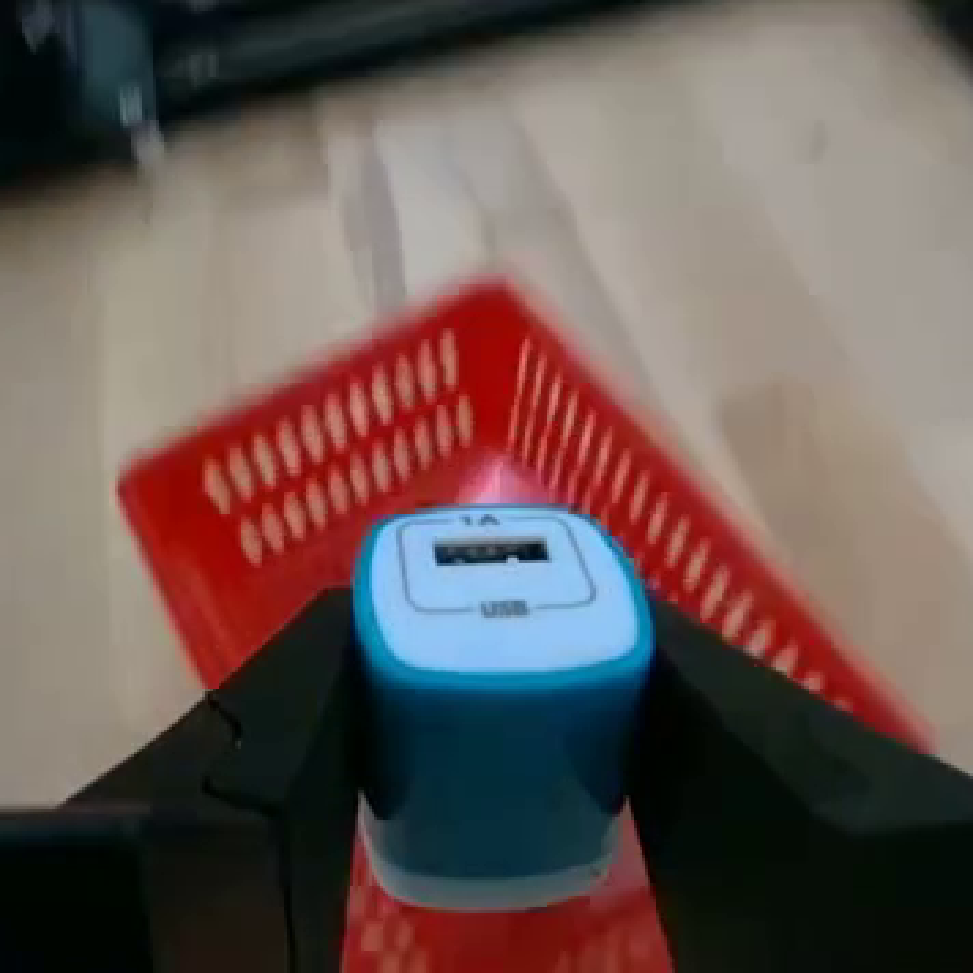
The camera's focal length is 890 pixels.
estimated width of the blue charger cube - 2.5 cm.
max dimension of the blue charger cube - 4.3 cm.
sensor-to-blue charger cube distance - 8.0 cm.
